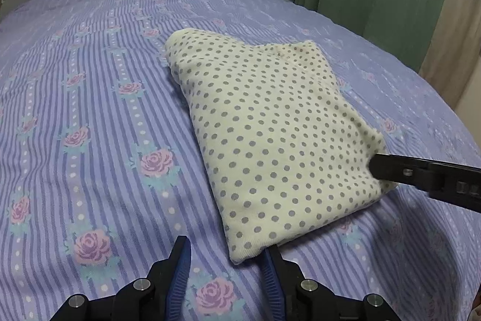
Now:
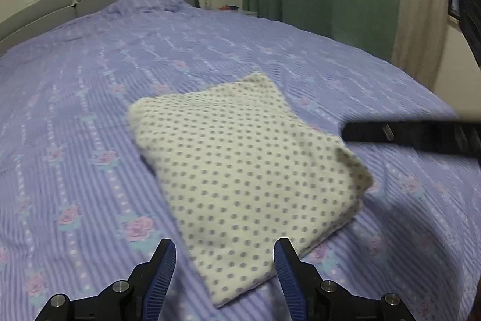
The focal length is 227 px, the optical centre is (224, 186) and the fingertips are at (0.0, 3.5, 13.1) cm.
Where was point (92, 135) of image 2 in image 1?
[118, 66]
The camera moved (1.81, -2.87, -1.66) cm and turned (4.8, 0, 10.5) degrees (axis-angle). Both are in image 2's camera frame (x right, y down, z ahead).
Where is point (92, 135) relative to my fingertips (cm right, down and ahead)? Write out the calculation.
Same point in image 1: (118, 66)
Lens distortion: too large to triangulate
Estimated depth: about 22.0 cm
Right of the camera: about -14.8 cm
Down from the camera: about -5.8 cm
Offset = (right, down, depth) - fingertips = (-14.8, -5.8, 22.0) - (0.0, 3.5, 13.1) = (-14.8, -9.3, 8.9) cm
Between the fingers? no
